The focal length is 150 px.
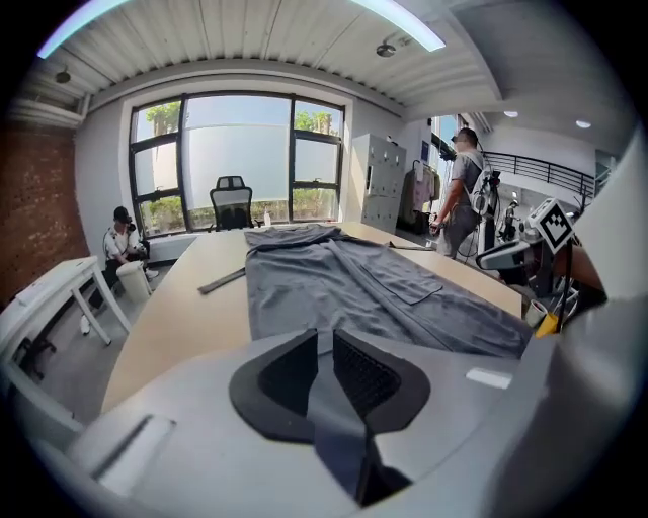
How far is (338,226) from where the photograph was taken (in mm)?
912

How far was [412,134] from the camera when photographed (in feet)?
8.197

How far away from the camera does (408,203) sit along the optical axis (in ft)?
9.311

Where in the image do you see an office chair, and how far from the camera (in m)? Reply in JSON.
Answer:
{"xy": [232, 201], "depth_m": 1.657}

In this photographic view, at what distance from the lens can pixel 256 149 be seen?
1.942 metres

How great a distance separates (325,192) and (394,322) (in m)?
2.764

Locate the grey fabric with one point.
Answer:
[329, 405]

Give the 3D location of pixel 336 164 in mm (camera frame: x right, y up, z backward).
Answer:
(270, 1663, -2505)

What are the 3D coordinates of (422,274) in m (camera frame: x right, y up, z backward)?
(0.299, -0.055, -0.403)

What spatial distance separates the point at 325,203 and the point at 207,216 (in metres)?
2.048

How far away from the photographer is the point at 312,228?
0.749 m

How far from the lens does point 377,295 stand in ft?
0.999

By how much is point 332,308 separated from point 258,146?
2.621m

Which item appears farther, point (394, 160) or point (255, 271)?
point (394, 160)

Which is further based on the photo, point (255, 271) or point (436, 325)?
point (255, 271)

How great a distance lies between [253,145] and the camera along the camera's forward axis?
1.898 metres

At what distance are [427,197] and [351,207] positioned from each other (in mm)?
1995

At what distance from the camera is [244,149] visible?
1.871 meters

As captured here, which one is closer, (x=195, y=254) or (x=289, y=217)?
(x=195, y=254)
